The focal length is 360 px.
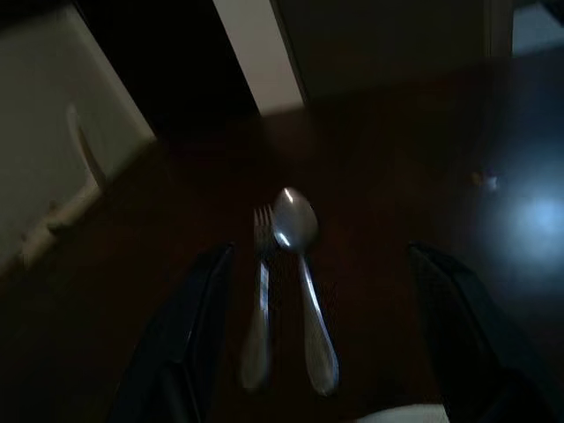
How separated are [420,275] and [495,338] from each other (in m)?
0.03

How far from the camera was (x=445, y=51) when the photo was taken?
2.911 ft

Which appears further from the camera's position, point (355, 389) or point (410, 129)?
point (410, 129)

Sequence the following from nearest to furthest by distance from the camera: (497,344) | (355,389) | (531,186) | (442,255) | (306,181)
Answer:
(497,344), (442,255), (355,389), (531,186), (306,181)

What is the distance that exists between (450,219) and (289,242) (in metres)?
0.13

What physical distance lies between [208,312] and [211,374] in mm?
13

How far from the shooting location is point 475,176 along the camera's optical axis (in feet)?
0.98

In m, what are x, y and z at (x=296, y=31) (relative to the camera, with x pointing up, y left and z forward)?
(0.467, -0.038, 0.953)

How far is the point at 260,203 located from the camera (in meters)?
0.39

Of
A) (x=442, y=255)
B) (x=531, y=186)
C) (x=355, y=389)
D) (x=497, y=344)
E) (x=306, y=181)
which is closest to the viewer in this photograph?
(x=497, y=344)

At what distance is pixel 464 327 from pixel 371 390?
0.14 meters

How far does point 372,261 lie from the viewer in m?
0.27

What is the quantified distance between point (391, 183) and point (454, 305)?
0.873 ft

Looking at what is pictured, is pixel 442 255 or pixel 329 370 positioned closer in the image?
pixel 442 255

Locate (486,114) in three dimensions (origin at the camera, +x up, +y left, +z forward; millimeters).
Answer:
(95, -211, 368)

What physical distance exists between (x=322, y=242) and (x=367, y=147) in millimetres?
153

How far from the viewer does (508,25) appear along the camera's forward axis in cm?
83.8

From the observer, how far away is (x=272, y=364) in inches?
8.73

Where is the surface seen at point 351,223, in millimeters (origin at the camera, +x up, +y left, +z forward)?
(-15, -59, 308)

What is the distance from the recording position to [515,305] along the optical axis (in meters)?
0.20

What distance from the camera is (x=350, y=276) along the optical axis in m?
0.26

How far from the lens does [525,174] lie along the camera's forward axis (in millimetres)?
280

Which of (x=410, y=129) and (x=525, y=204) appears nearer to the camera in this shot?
(x=525, y=204)
